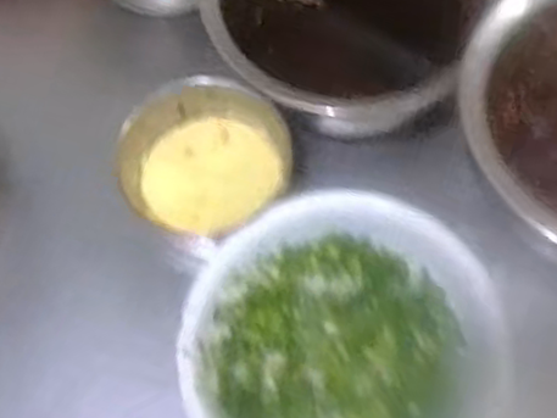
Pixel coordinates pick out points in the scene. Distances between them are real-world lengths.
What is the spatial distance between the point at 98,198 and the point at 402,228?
276mm

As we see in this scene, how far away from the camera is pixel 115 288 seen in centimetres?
77.0

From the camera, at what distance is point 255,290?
712 mm

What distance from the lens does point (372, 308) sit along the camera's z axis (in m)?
0.713

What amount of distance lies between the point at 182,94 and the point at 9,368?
0.927 ft

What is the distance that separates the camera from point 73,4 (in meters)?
0.974

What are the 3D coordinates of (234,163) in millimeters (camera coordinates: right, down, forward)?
(-40, -44, 791)

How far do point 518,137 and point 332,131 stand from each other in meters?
0.179

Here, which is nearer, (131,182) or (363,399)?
(363,399)

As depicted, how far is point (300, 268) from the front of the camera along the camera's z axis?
0.723 m

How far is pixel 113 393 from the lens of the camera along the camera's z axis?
74.8cm

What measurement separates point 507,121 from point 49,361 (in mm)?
450

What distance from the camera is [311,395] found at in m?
0.660

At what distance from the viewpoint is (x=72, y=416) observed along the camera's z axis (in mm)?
746

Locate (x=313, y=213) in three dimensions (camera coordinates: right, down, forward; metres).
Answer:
(0.031, 0.003, 0.734)

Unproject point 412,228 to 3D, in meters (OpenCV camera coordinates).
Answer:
(0.115, 0.015, 0.729)

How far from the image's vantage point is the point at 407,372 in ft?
2.255

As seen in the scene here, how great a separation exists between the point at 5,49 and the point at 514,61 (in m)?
0.592

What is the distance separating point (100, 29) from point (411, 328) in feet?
1.750
